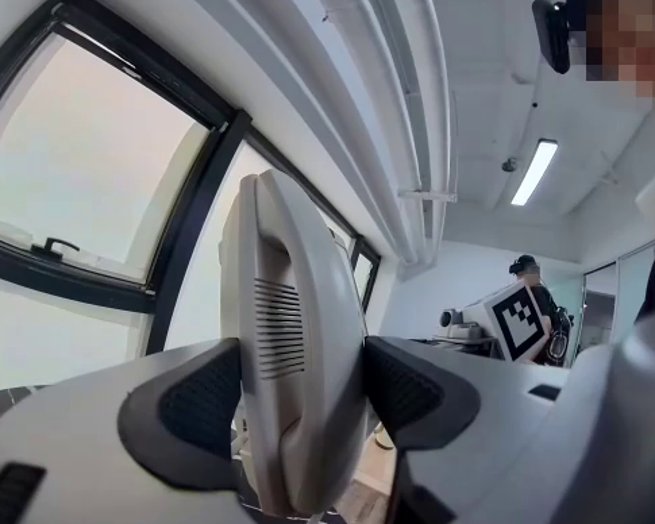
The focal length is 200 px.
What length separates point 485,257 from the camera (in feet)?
10.406

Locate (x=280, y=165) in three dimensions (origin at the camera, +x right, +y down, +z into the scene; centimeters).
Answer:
(-26.2, -54.7, 105.0)

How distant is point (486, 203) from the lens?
3.210 m

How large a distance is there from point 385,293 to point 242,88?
2.741 meters

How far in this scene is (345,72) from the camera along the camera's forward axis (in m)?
0.649

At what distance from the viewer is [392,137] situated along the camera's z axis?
0.928 m

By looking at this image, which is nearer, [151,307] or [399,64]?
[151,307]

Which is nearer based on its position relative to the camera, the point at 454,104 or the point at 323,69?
the point at 323,69

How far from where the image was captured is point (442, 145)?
0.884m

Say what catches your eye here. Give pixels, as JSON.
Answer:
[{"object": "handset", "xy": [288, 300]}]

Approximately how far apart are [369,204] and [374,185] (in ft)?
0.576

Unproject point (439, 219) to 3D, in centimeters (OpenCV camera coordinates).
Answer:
(104.6, -37.4, 176.6)

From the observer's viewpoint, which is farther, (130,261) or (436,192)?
(436,192)

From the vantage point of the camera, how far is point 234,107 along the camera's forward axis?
0.692 m

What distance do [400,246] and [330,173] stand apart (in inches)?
75.70

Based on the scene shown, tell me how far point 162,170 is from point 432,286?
381.8 centimetres

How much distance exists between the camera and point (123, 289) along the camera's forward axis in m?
0.525

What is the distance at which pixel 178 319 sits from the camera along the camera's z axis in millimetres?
787
